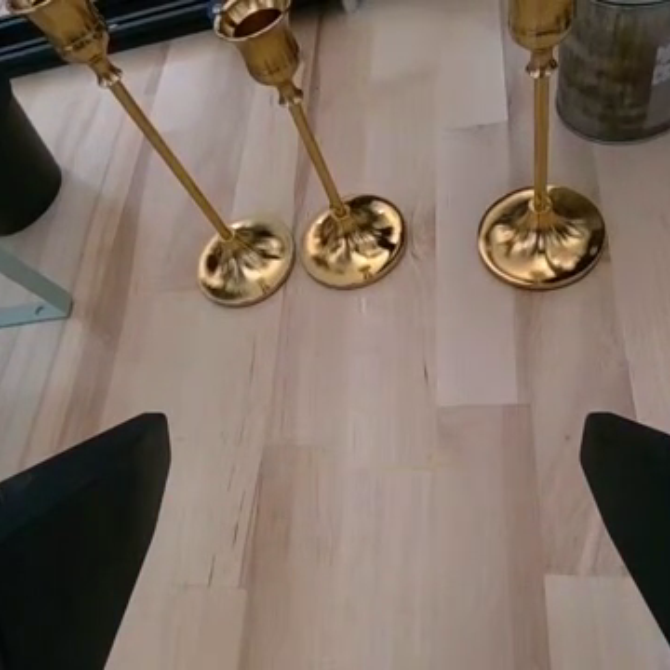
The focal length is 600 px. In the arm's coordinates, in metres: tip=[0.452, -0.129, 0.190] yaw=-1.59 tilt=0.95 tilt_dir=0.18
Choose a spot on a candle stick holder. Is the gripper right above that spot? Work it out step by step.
Candle stick holder: pixel (244, 263)
Going straight down, the gripper lands at: (465, 608)
Offset right in the image: about -0.109 m
Offset up in the image: about 0.199 m
Image right, in the arm's axes = (cos(yaw), sin(yaw)) = (cos(-1.59), sin(-1.59)) = (-0.019, -1.000)
Image up, in the arm's axes = (-sin(yaw), cos(yaw)) = (1.000, -0.019)
Move = offset right * image right + offset up * image up = -0.109 * (-0.019, -1.000) + 0.199 * (1.000, -0.019) = (0.201, 0.105) m
Target = tip + move = (0.452, -0.129) + (0.201, 0.105) = (0.653, -0.024) m
Length of the move = sqrt(0.201^2 + 0.105^2) = 0.227 m
Lined up (within 0.02 m)? 0.227 >= 0.02, so no
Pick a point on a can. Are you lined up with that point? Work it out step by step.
Can: pixel (626, 54)
Going straight down, the gripper lands at: (465, 608)
Offset right in the image: about 0.117 m
Offset up in the image: about 0.246 m
Image right, in the arm's axes = (cos(yaw), sin(yaw)) = (cos(-1.59), sin(-1.59)) = (-0.019, -1.000)
Image up, in the arm's axes = (-sin(yaw), cos(yaw)) = (1.000, -0.019)
Move = offset right * image right + offset up * image up = 0.117 * (-0.019, -1.000) + 0.246 * (1.000, -0.019) = (0.244, -0.122) m
Target = tip + move = (0.452, -0.129) + (0.244, -0.122) = (0.696, -0.251) m
Length of the move = sqrt(0.244^2 + (-0.122)^2) = 0.273 m
Lined up (within 0.02 m)? 0.273 >= 0.02, so no
